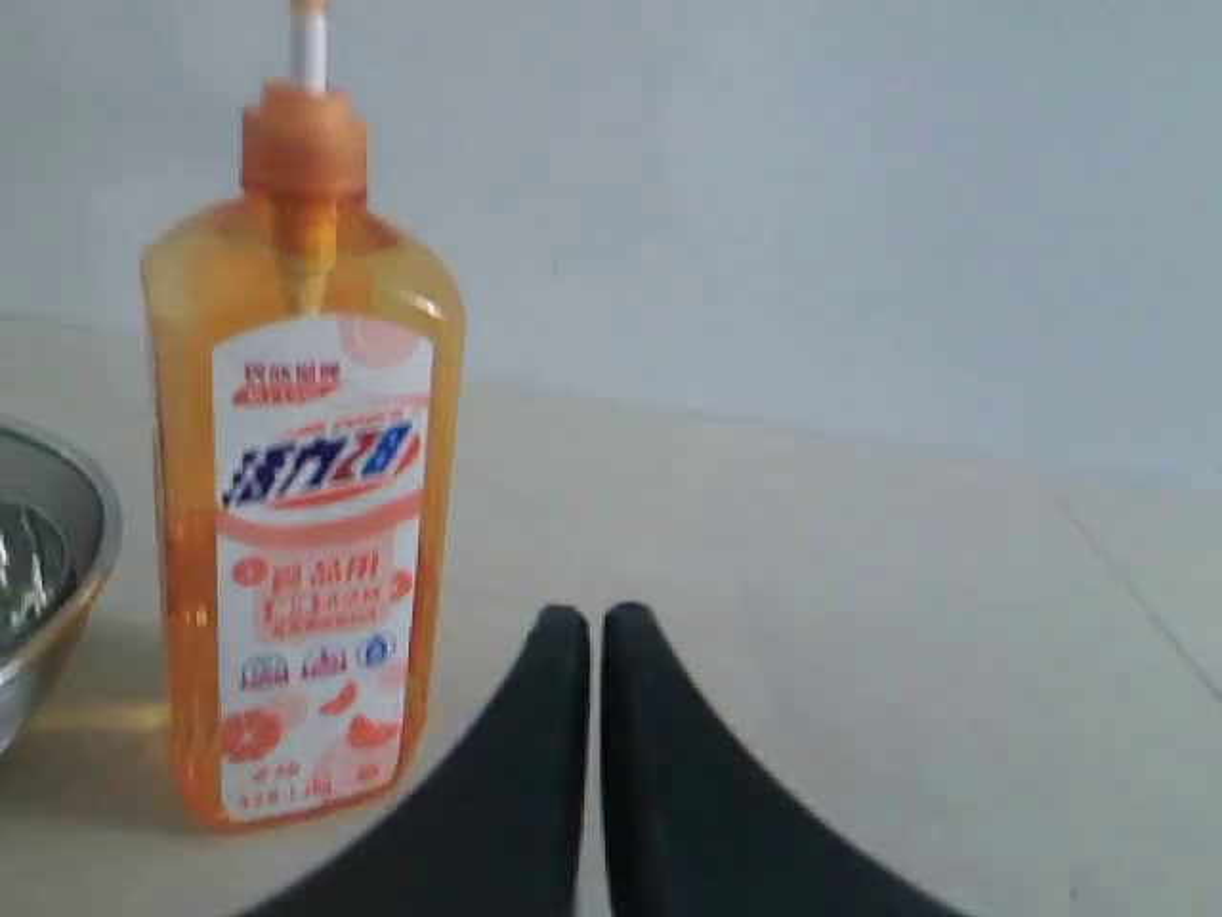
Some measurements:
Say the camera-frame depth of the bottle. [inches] approx. 11.6 inches
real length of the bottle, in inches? approx. 9.7 inches
